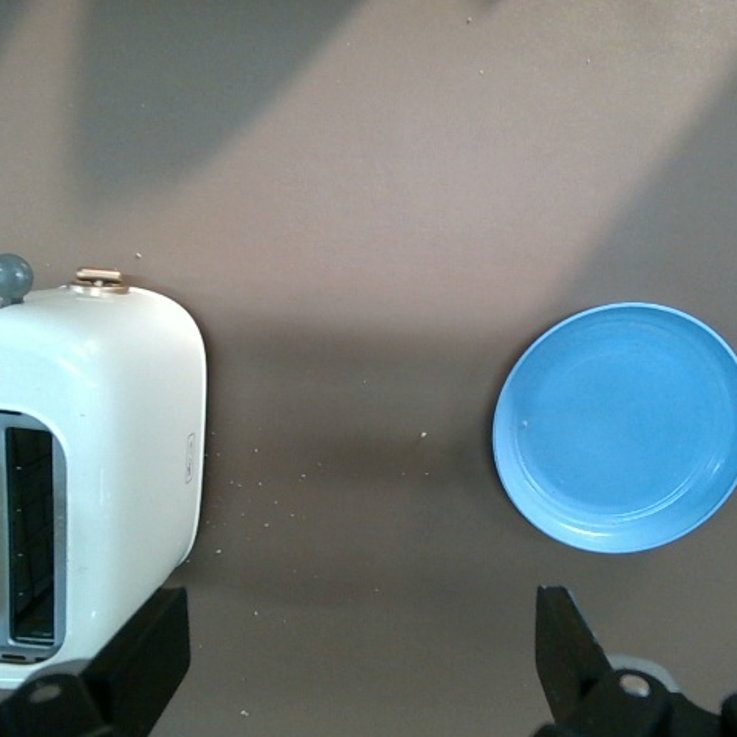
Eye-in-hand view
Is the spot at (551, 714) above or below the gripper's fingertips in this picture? below
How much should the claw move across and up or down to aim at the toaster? left 15.7 centimetres; up 4.6 centimetres
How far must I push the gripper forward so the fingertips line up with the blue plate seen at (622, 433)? 30.8 centimetres
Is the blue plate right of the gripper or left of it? right
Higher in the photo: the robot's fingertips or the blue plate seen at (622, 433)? the blue plate seen at (622, 433)
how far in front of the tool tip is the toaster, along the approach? 14.3 centimetres
